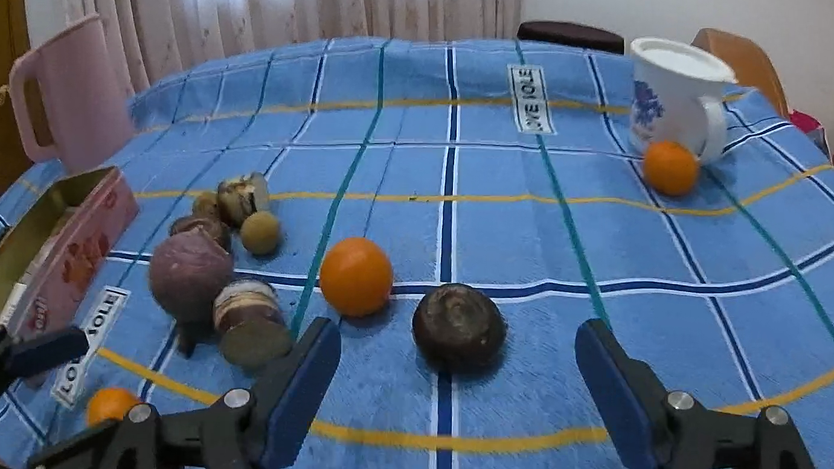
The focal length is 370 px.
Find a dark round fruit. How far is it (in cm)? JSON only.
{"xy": [456, 324], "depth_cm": 14.8}
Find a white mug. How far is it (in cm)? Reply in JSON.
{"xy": [678, 81], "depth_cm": 24.0}
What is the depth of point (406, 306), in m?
0.18
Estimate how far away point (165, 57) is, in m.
0.78
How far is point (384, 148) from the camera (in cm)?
30.8
